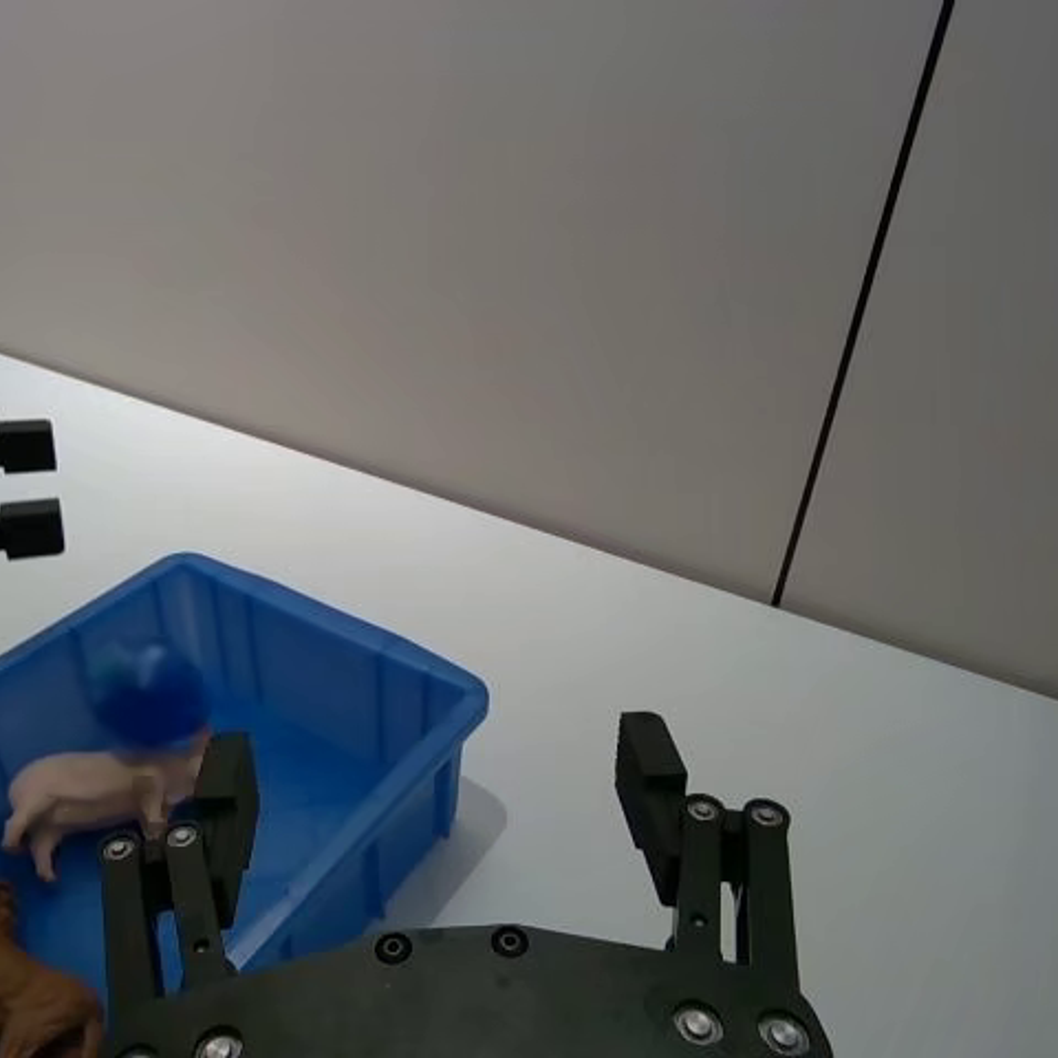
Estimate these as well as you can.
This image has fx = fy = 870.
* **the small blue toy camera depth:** 35 cm
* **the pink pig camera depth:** 35 cm
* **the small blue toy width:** 4 cm
